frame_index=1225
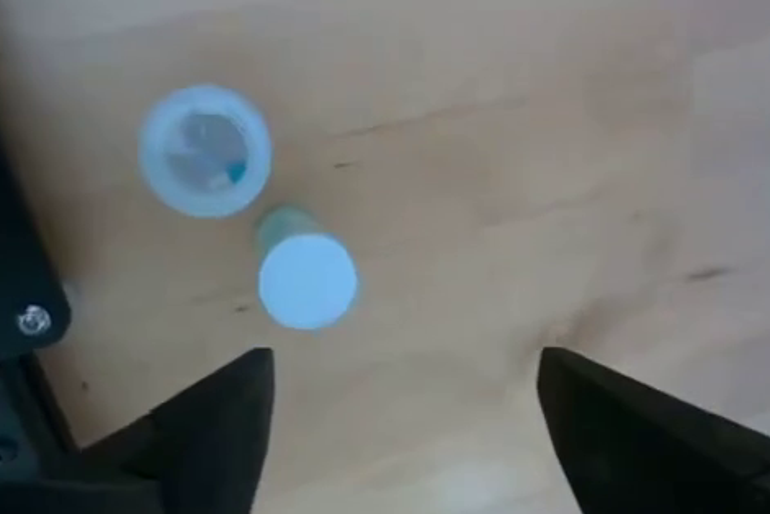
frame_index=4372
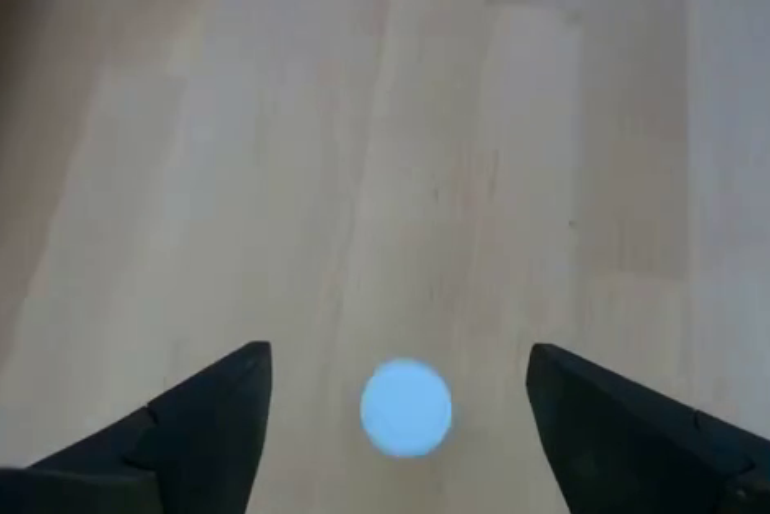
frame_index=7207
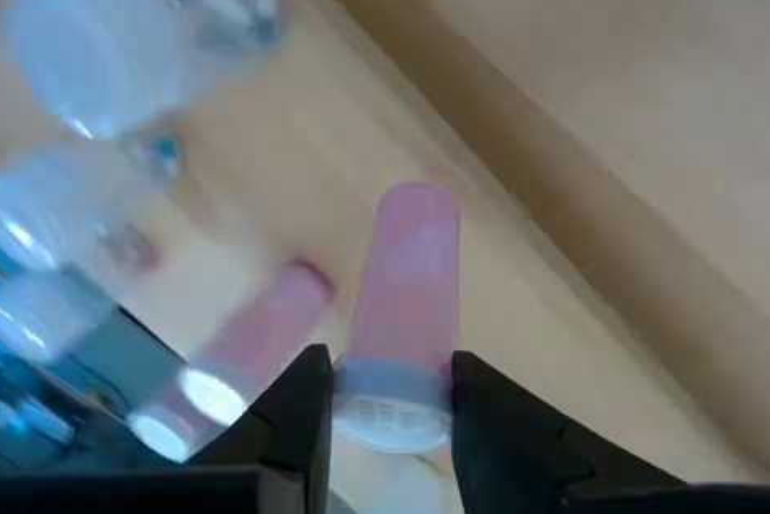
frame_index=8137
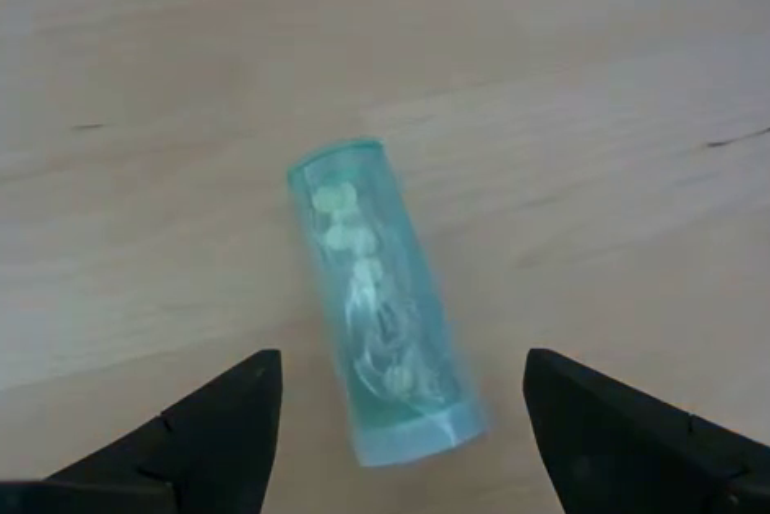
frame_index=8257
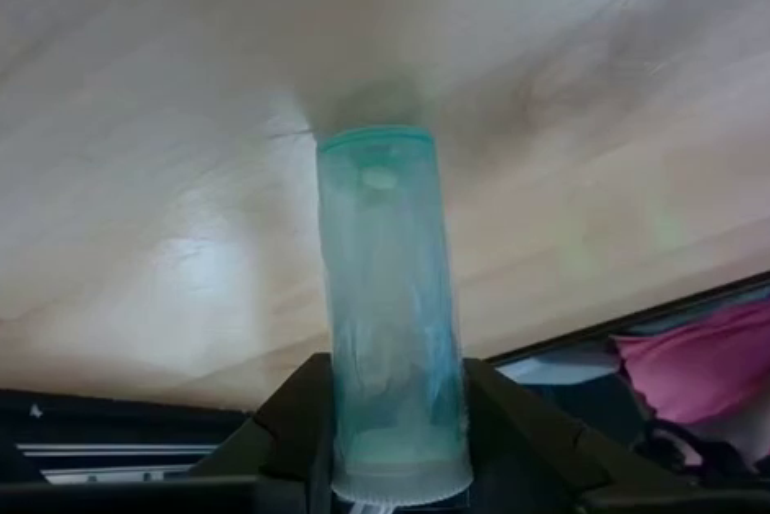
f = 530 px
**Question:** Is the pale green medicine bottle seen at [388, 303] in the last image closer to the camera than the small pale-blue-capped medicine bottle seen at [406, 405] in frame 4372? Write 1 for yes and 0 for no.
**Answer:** 1

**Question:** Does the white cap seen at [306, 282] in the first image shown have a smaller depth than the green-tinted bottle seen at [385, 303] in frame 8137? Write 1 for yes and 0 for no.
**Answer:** 0

